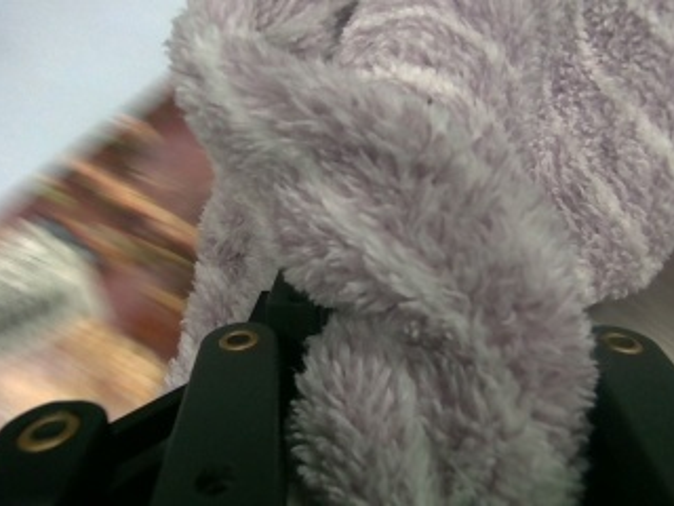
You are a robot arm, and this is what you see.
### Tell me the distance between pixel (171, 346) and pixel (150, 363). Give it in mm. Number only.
6

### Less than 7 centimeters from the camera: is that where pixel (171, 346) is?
no

